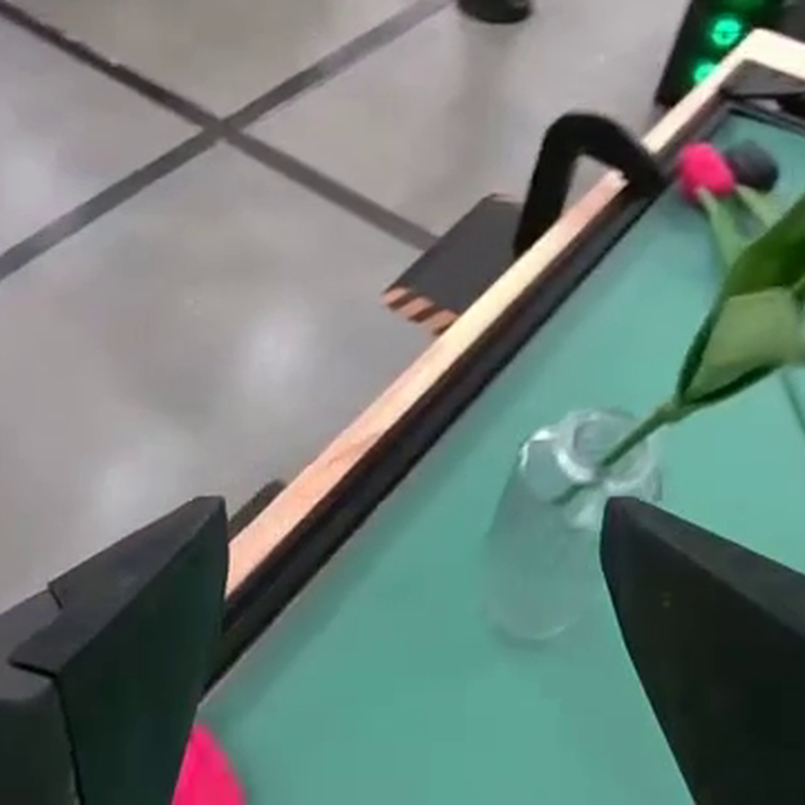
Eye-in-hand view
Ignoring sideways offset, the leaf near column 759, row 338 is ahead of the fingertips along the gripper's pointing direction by 0.048 m.
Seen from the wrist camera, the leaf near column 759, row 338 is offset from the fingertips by 0.072 m right.
